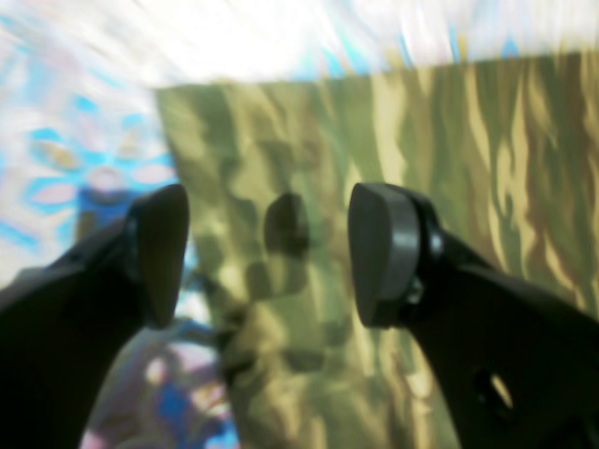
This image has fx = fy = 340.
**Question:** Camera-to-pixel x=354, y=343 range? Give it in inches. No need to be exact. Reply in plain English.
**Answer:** 7 inches from the camera.

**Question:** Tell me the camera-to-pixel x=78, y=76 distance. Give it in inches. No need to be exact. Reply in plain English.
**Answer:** Around 5 inches.

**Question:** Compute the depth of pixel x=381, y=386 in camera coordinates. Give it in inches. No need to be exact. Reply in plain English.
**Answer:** 7 inches, roughly.

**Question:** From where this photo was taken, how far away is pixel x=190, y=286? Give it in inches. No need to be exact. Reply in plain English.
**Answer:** Maybe 6 inches.

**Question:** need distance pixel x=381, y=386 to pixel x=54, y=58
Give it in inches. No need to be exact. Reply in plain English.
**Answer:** I get 9 inches.

